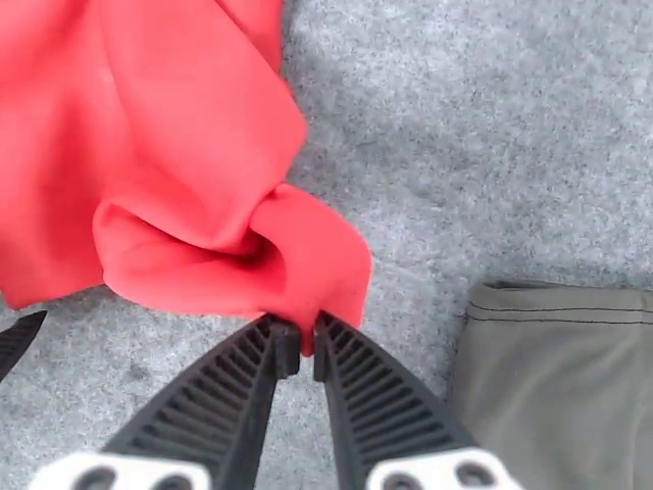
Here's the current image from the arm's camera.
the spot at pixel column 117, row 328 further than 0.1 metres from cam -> yes
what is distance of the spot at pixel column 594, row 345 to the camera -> 24.1 centimetres
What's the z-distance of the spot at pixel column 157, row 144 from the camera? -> 18.3 centimetres
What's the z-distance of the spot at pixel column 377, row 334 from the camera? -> 25.3 centimetres
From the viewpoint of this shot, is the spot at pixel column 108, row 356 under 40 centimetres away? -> yes
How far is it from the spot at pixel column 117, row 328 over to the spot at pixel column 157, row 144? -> 11.0 centimetres
